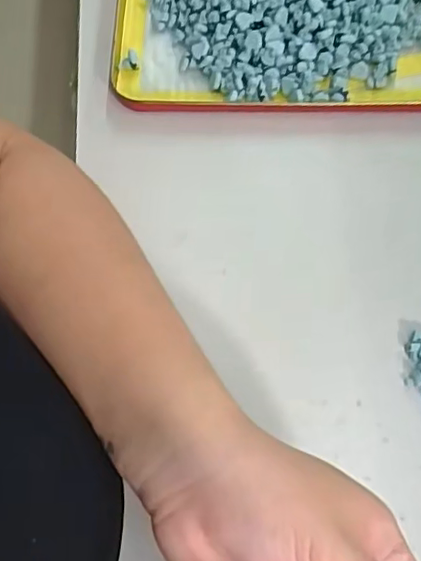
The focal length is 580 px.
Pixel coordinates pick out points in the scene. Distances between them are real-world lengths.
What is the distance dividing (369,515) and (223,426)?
63 millimetres

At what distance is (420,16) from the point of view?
0.419 meters

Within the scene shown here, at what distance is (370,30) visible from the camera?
408 mm

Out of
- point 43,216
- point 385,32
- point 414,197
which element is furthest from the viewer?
point 385,32

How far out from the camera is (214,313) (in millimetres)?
340

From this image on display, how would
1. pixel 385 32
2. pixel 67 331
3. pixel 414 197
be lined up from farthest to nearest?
1. pixel 385 32
2. pixel 414 197
3. pixel 67 331

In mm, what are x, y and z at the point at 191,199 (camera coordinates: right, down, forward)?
(-13, -51, 382)

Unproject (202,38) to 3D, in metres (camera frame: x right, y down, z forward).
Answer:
(-0.007, -0.165, 0.413)

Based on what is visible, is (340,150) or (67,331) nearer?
(67,331)

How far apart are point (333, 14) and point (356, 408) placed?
0.269 metres

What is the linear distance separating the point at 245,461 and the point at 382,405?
0.440ft

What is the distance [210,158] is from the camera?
0.390 meters

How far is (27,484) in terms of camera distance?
0.208m

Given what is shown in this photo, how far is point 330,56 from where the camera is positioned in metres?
0.403

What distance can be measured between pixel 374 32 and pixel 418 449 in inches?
10.67

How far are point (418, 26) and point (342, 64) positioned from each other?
6.2 centimetres

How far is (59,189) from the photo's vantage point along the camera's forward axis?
303 mm

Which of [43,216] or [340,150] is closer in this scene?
[43,216]

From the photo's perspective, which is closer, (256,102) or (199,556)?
(199,556)

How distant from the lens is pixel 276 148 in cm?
38.9

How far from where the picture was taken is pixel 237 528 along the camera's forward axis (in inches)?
7.82

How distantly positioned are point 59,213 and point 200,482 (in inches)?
6.15

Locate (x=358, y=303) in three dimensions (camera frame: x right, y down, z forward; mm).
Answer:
(84, 14, 342)
